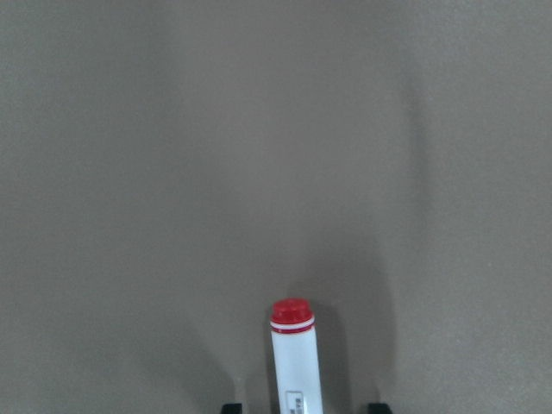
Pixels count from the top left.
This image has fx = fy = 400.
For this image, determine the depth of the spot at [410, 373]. It's 14.7 centimeters away.
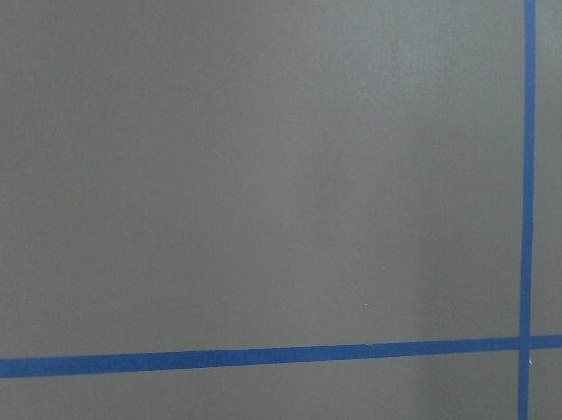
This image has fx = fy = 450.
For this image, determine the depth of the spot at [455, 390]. It's 32.8 centimeters away.
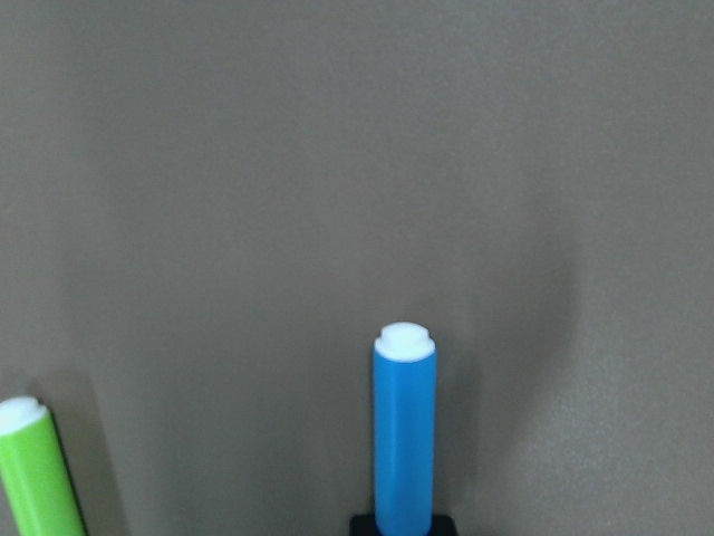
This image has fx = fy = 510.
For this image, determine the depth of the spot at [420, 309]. It's 13.3 centimeters away.
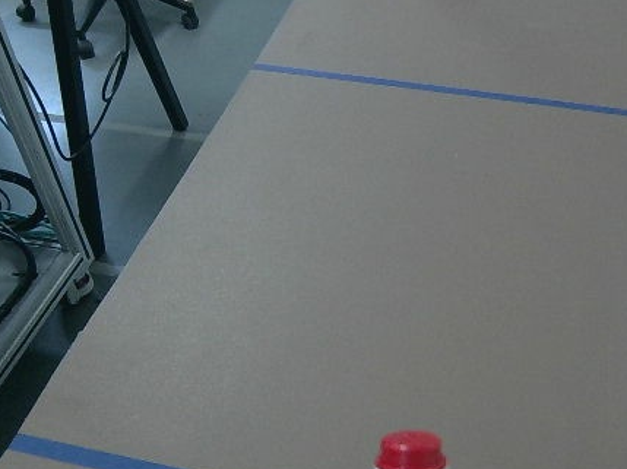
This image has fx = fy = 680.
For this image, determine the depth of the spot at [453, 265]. It's 45.5 centimeters away.
